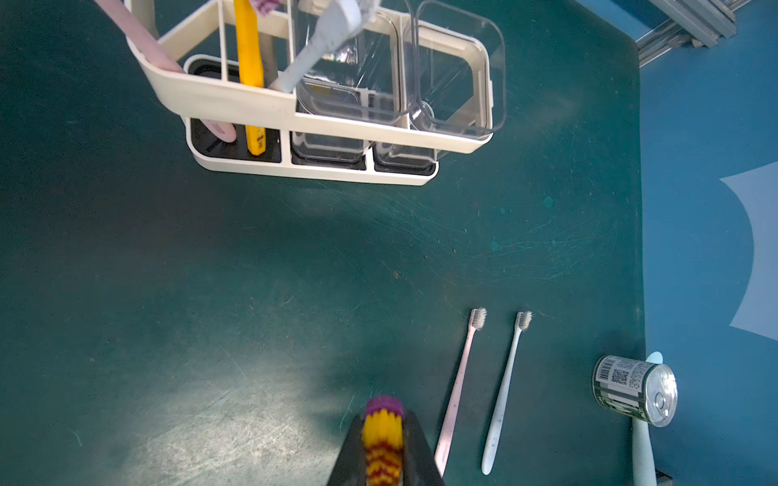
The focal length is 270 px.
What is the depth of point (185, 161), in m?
0.220
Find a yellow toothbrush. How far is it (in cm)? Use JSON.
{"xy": [249, 59], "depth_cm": 13.7}
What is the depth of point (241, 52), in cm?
13.7
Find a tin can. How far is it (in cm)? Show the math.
Position in the image: (633, 385)
Endpoints: (625, 414), (645, 361)
Size in the image = √((645 - 625)² + (414 - 361)²) = 57 px
Actual size ≈ 7.0 cm
Depth = focal length × actual size / size in the image = 270 × 7.0 / 57 = 33.2 cm
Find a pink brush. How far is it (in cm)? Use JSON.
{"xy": [160, 59], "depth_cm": 12.2}
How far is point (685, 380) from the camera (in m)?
0.416
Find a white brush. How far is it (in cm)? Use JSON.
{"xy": [525, 316], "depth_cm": 33.8}
